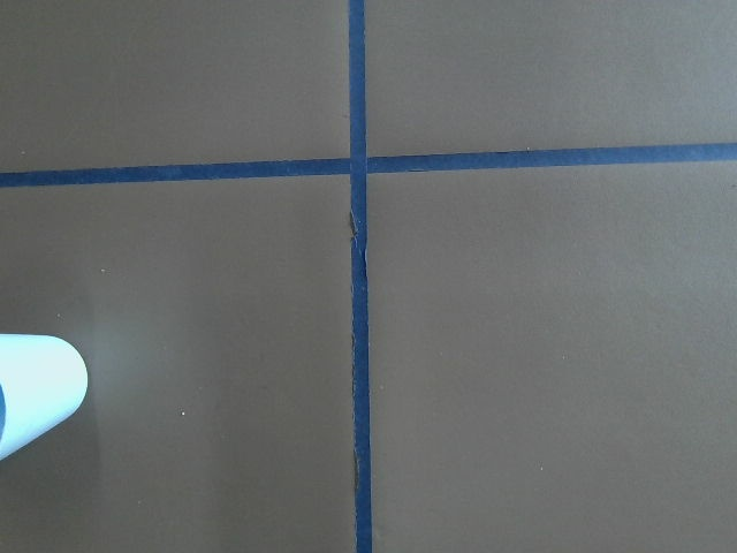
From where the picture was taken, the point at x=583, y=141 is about 326 millimetres away.
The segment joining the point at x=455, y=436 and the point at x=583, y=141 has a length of 198 millimetres.
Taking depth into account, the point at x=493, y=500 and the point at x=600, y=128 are 239 millimetres apart.
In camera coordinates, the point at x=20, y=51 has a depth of 356 millimetres.
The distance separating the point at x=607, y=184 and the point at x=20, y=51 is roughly 393 millimetres.
